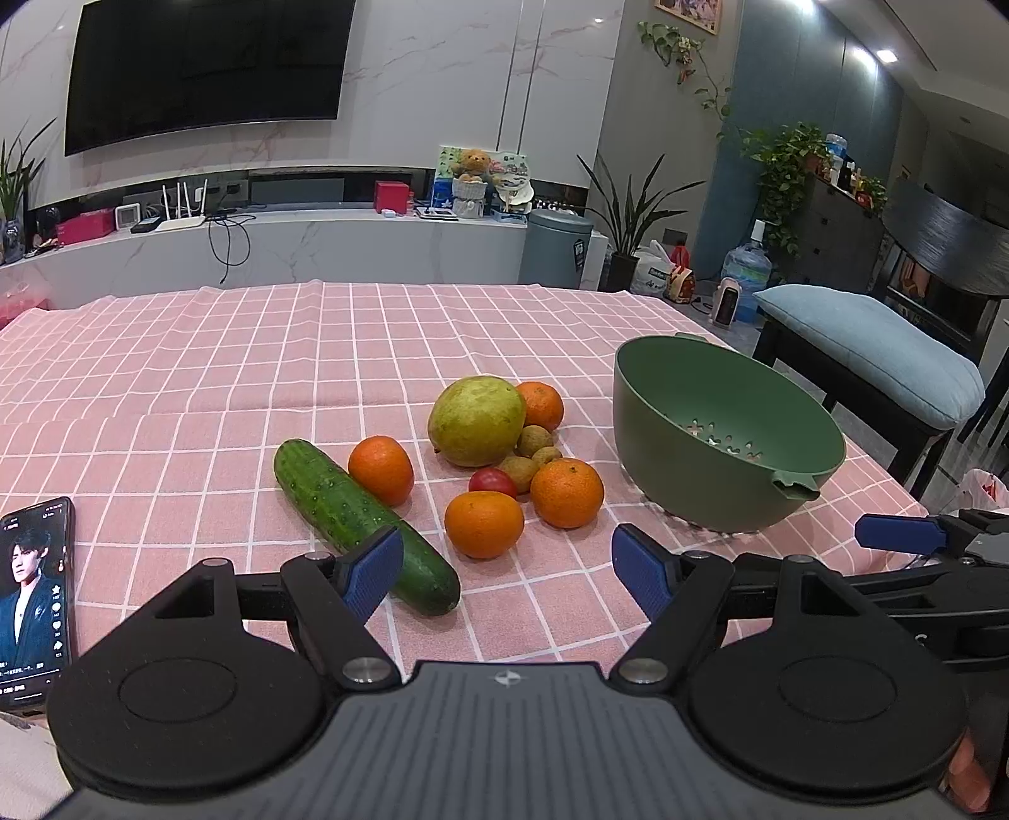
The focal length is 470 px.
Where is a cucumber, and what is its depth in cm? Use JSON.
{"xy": [316, 485], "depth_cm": 24.8}
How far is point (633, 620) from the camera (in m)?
0.240
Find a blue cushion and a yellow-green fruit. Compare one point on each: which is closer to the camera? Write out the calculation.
Blue cushion: pixel (863, 317), depth ~ 64.1 cm
Yellow-green fruit: pixel (474, 425), depth ~ 30.7 cm
Depths: 30.7 < 64.1
Closer to the camera: yellow-green fruit
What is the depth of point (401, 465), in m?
0.279
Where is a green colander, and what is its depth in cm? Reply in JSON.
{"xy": [744, 434], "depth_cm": 39.4}
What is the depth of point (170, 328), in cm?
45.0
